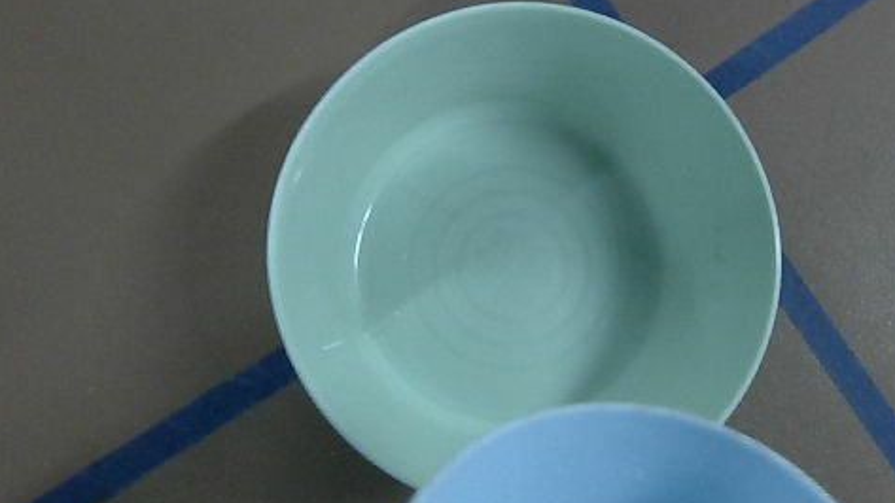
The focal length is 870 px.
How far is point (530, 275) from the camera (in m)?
0.240
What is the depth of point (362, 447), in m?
0.189
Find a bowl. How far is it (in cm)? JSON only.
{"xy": [521, 225], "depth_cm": 24.1}
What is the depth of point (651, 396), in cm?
22.4
